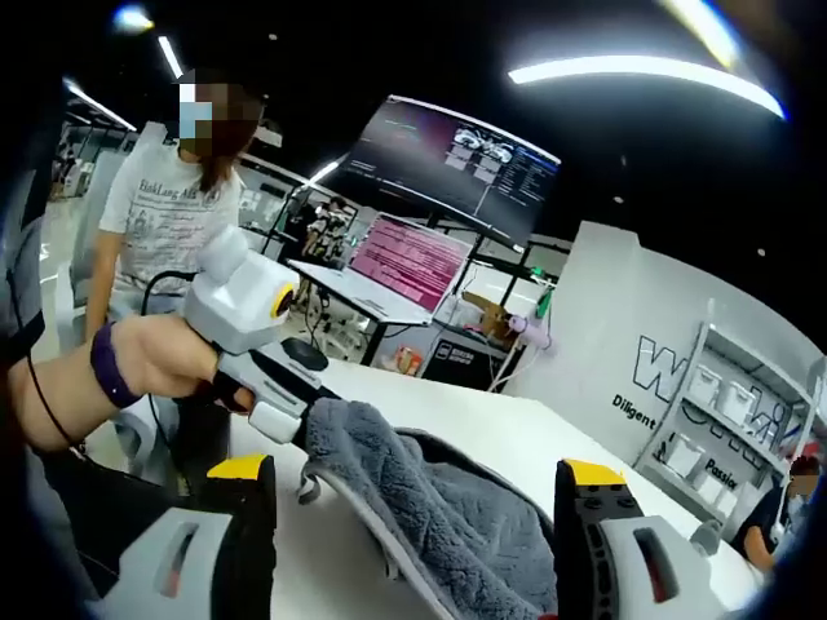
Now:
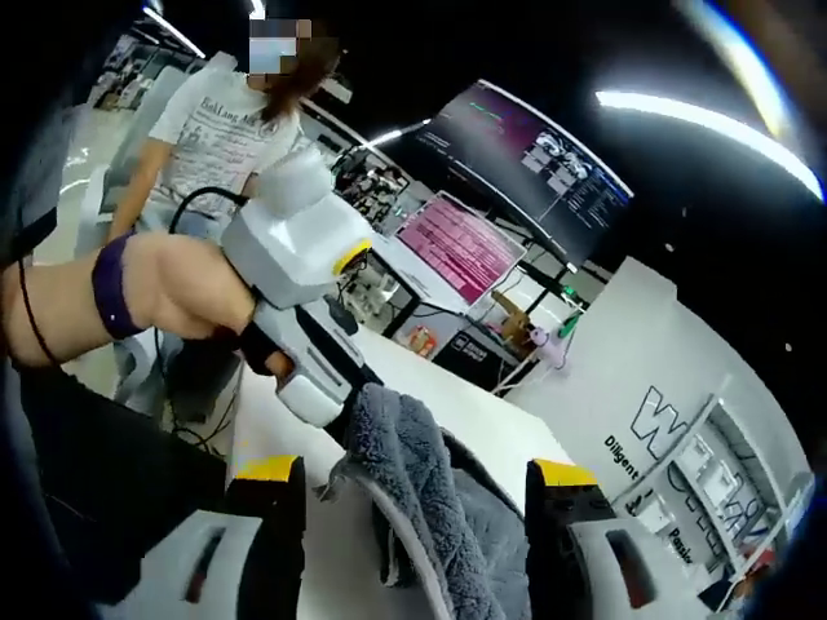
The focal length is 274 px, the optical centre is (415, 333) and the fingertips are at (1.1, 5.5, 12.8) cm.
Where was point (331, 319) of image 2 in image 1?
[286, 356]
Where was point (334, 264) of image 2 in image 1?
[269, 309]
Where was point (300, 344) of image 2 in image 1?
[257, 378]
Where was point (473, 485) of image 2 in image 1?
[458, 473]
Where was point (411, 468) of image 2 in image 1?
[367, 459]
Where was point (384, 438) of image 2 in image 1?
[331, 435]
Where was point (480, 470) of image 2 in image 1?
[463, 460]
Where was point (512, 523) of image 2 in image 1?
[510, 503]
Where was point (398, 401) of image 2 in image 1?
[346, 406]
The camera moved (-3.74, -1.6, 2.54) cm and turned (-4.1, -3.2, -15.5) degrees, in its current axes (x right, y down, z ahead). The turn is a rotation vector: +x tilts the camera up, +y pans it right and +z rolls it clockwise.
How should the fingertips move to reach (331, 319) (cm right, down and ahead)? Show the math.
Same point in image 1: (286, 356)
Lens distortion: too large to triangulate
Estimated depth: about 20.2 cm
Right of the camera: about -6.5 cm
Down from the camera: about -1.0 cm
Offset = (right, down, depth) - fingertips = (-6.5, -1.0, 20.2) - (1.1, 5.5, 12.8) = (-7.6, -6.5, 7.4) cm
Between the fingers? no
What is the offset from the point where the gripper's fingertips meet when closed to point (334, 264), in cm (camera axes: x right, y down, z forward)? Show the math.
Same point in image 1: (269, 309)
Lens distortion: too large to triangulate
Estimated depth: about 14.1 cm
Right of the camera: about -4.5 cm
Down from the camera: about -3.8 cm
Offset = (right, down, depth) - fingertips = (-4.5, -3.8, 14.1) - (1.1, 5.5, 12.8) = (-5.6, -9.3, 1.3) cm
Between the fingers? no
